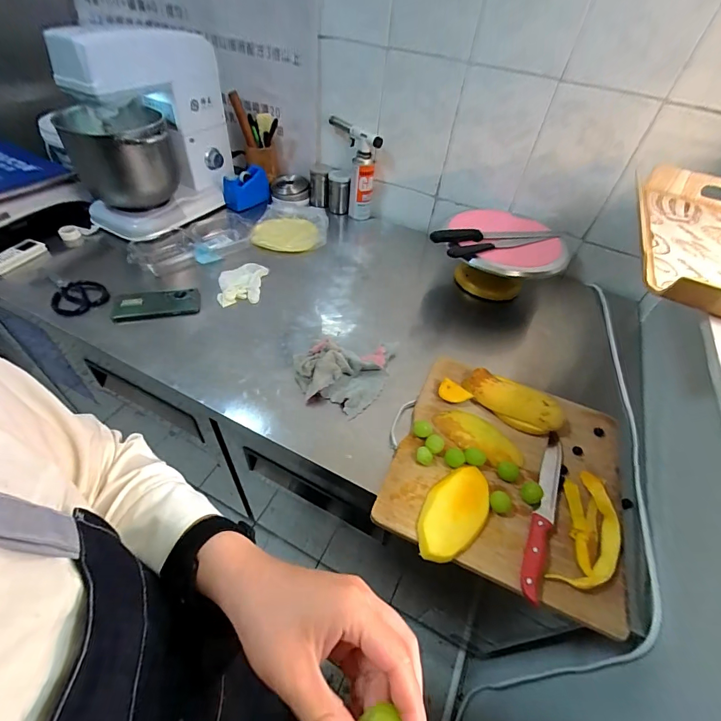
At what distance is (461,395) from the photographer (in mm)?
643

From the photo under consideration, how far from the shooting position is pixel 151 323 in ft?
2.499

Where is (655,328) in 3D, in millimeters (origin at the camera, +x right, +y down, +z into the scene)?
(659, -72, 822)

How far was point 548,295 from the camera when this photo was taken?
3.312 feet

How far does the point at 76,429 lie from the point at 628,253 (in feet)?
3.763

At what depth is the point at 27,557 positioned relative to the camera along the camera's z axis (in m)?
0.183

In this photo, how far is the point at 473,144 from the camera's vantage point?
2.968 ft

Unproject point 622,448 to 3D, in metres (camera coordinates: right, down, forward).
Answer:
(0.443, 0.150, 0.621)

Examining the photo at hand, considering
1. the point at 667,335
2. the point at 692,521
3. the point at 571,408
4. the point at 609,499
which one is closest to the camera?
the point at 692,521

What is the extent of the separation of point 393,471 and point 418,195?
809 mm

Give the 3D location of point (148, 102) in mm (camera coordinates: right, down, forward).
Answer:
(-503, -611, 870)

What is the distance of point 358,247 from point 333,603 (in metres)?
0.878

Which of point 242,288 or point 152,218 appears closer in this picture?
point 242,288

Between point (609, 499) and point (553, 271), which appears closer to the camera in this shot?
point (609, 499)

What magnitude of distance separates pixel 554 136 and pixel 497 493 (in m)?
0.801

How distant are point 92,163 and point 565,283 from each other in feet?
3.987

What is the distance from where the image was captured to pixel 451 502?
1.663ft

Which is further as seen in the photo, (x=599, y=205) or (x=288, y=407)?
(x=599, y=205)

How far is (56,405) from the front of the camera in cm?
25.9

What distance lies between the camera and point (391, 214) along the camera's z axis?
110.1cm

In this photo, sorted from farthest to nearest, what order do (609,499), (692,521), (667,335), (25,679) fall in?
(667,335) > (609,499) > (692,521) > (25,679)

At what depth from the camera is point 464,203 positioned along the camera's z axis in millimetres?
1013

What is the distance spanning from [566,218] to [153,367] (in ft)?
3.269
